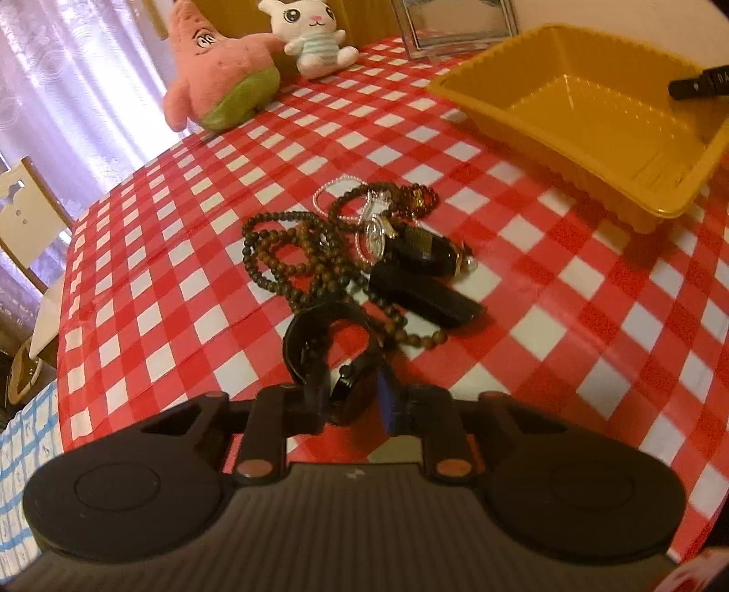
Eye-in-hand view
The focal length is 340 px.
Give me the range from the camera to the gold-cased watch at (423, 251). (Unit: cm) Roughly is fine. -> 20
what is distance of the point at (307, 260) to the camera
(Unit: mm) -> 255
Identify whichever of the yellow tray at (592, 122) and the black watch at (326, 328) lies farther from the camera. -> yellow tray
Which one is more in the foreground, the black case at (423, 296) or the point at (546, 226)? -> black case at (423, 296)
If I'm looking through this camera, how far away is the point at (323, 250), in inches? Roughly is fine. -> 10
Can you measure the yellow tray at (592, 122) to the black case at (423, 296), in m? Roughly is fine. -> 0.27
